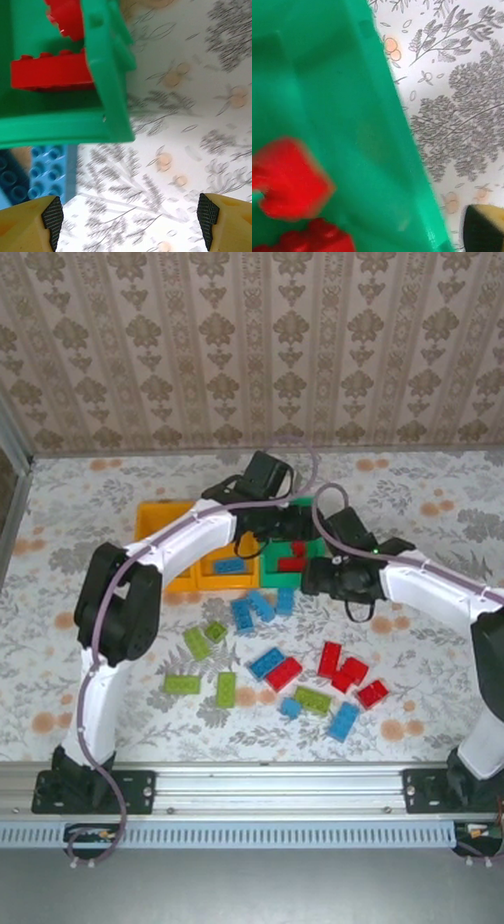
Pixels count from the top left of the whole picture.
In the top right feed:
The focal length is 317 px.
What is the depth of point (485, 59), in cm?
25.0
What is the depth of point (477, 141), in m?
0.239
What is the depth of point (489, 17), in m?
0.256
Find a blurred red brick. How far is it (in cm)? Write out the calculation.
Pixel: (286, 179)
Edges: (260, 203), (314, 161)
Apparent size = sqrt((314 - 260)^2 + (203 - 161)^2) = 68 px
True size ≈ 3.1 cm
Distance = focal length * true size / apparent size = 317 * 3.1 / 68 = 14.5 cm
